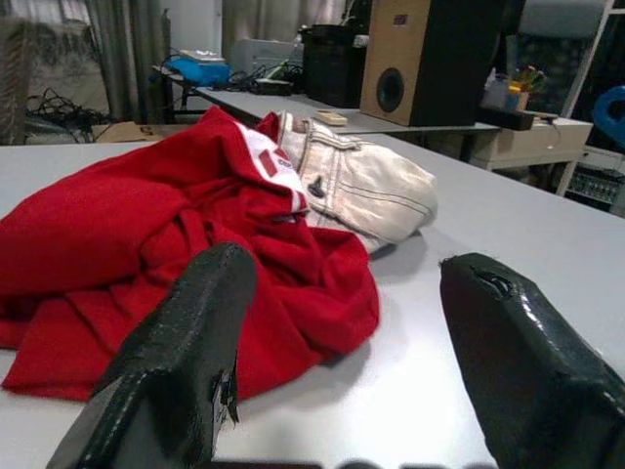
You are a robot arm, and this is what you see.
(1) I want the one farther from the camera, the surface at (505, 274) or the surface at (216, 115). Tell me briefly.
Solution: The surface at (216, 115) is farther.
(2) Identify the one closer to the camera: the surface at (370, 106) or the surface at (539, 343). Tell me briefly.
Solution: The surface at (539, 343), it seems.
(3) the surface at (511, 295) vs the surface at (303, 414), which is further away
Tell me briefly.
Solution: The surface at (303, 414) is the farther one.
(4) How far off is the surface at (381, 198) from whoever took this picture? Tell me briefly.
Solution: Approximately 358mm.
